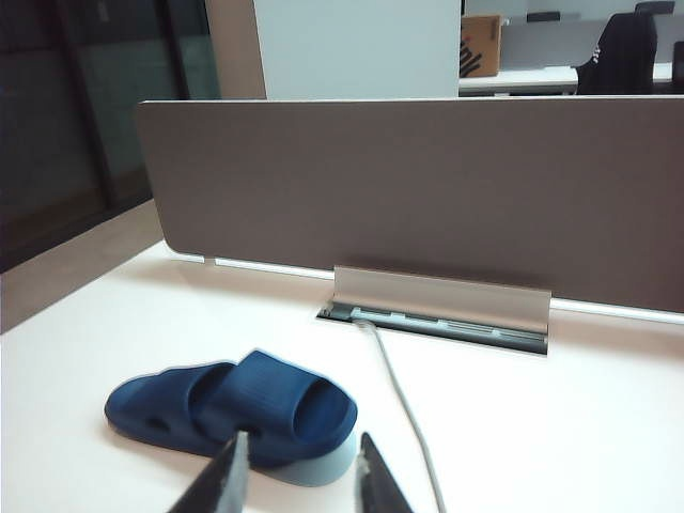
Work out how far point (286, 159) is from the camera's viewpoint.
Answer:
86.0 centimetres or so.
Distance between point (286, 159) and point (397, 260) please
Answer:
Approximately 26.6 centimetres.
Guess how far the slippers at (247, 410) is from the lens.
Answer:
Somewhere near 51.5 centimetres.
